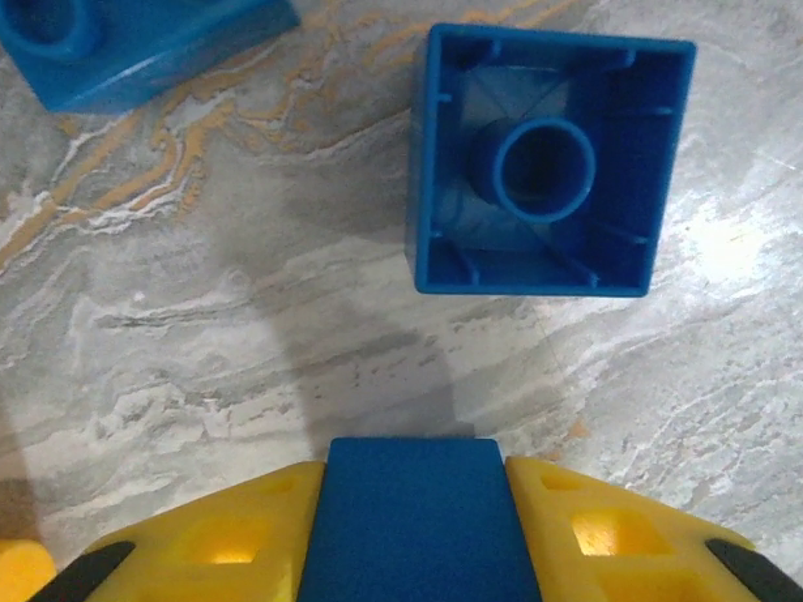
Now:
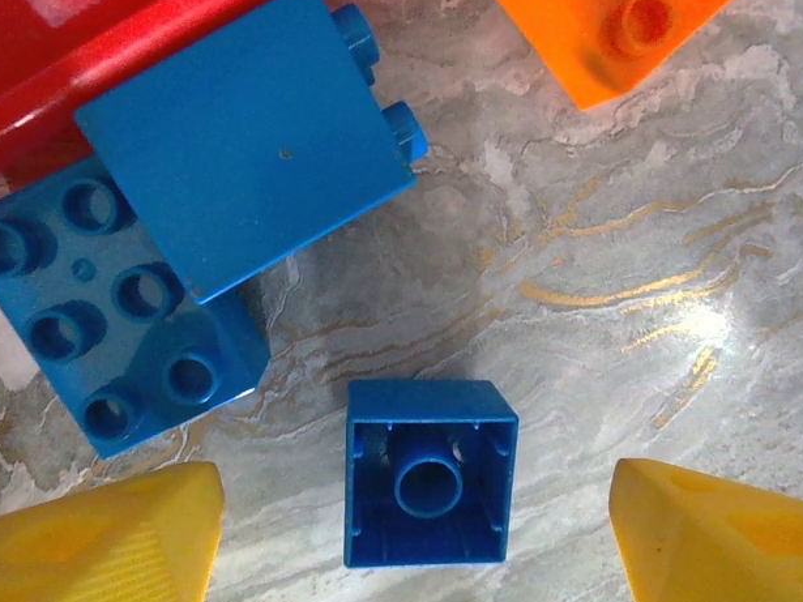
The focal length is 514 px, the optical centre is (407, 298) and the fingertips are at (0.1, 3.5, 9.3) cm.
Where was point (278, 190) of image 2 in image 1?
out of view
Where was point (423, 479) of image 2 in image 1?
[527, 168]
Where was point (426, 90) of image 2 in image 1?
out of view
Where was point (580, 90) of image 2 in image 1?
out of view
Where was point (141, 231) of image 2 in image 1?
out of view
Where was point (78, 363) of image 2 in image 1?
out of view
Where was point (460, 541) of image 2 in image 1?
[576, 270]
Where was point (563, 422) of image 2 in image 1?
[702, 152]
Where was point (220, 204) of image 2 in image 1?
out of view
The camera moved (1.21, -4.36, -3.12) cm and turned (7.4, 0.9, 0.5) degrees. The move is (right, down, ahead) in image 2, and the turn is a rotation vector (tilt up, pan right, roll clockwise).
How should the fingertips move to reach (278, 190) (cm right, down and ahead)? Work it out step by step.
Same point in image 1: out of view, so can't triangulate
Depth: about 7.4 cm
Right of the camera = (x - centre x) * depth / focal length = (278 - 407) * 7.4 / 514 = -1.9 cm
Down from the camera = (y - centre y) * depth / focal length = (190 - 298) * 7.4 / 514 = -1.6 cm
From the fingertips = (right, down, depth) - fingertips = (-1.9, -1.6, 7.4) - (0.1, 3.5, 9.3) = (-2.0, -5.1, -1.9) cm
Between the fingers? no
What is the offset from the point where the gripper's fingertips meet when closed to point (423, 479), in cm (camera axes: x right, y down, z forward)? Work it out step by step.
Same point in image 1: (527, 168)
Lens distortion: small
Corrected for the turn = (527, 168) rotated by (-7.4, -0.9, -0.5) degrees = (515, 236)
Disparity in y = 236 - 479 = -243 px
Pixels from centre = 236 - 298 = -62 px
Depth = (focal length * move down - pixels from centre * move ahead) / disparity = (514 * (-4.36) - (-62) * (-3.12)) / (-243) = (-2241.04 - 193.44) / (-243) = -2434.48 / (-243) = 10.0 cm
Right of the camera = (x - centre x) * depth / focal length = (423 - 407) * 10.0 / 514 = 0.3 cm
Down from the camera = (y - centre y) * depth / focal length = (479 - 298) * 10.0 / 514 = 3.5 cm
From the fingertips = (right, down, depth) - fingertips = (0.3, 3.5, 10.0) - (0.1, 3.5, 9.3) = (0.2, 0.0, 0.7) cm
Between the fingers? maybe
